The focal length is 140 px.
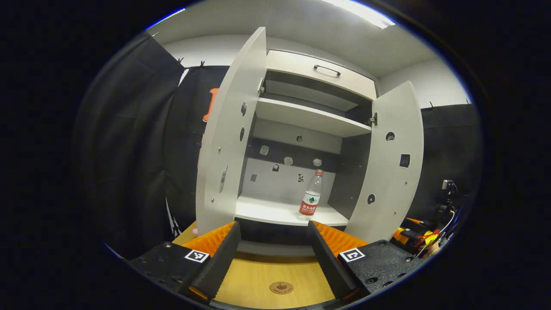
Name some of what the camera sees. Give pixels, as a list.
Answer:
- water bottle [311,196]

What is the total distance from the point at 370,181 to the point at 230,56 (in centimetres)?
141.9

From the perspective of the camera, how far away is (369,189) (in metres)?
0.399

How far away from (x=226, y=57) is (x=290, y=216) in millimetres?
1400

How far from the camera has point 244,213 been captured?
17.54 inches

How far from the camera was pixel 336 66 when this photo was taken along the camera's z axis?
1.463 ft

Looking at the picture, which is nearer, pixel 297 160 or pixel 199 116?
pixel 297 160

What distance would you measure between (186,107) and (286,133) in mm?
774

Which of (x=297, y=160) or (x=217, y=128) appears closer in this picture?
(x=217, y=128)

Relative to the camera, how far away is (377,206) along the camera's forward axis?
332 millimetres

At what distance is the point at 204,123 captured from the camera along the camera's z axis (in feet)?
2.729

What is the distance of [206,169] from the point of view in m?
0.173

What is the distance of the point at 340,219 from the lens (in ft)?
1.593

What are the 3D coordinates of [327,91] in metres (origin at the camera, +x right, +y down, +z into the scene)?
(0.237, -0.334, 0.520)

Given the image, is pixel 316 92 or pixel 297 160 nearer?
pixel 316 92

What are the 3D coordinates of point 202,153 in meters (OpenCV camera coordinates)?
(-0.099, -0.006, 0.172)

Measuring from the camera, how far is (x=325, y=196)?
71.6 centimetres

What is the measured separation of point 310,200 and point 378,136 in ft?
1.225
